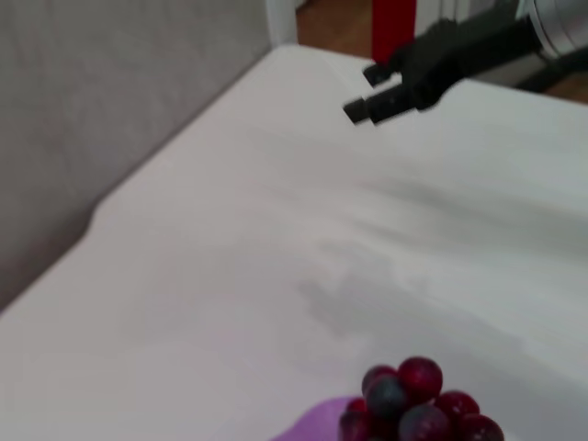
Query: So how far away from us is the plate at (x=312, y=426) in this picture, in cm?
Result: Roughly 40.4 cm.
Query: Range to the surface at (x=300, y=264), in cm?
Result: Roughly 50.6 cm.
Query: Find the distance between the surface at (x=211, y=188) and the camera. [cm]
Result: Roughly 59.0 cm.
